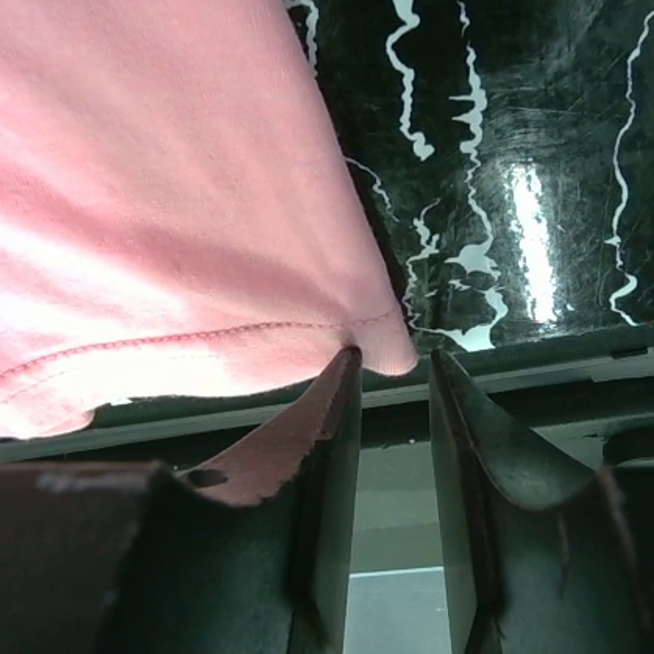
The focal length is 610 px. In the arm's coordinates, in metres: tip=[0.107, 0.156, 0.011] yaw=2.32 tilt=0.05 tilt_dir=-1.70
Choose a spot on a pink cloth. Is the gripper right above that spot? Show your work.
Pink cloth: at (130, 217)
Going straight down, the gripper lands at: (394, 361)
Error right in the picture ≈ -0.048 m
Error up in the picture ≈ 0.048 m
Picture right, in the arm's axes = (cos(yaw), sin(yaw)) = (cos(2.32), sin(2.32)) = (-0.681, 0.732)
Picture up, in the arm's axes = (-sin(yaw), cos(yaw)) = (-0.732, -0.681)
Move = error right × picture right + error up × picture up = -0.048 × (-0.681, 0.732) + 0.048 × (-0.732, -0.681) = (-0.002, -0.068) m
New position = tip + move = (0.107, 0.156) + (-0.002, -0.068) = (0.105, 0.088) m
Distance to move = √((-0.002)² + (-0.068)²) = 0.068 m
Lined up (within 0.02 m)? 0.068 ≥ 0.02, so no
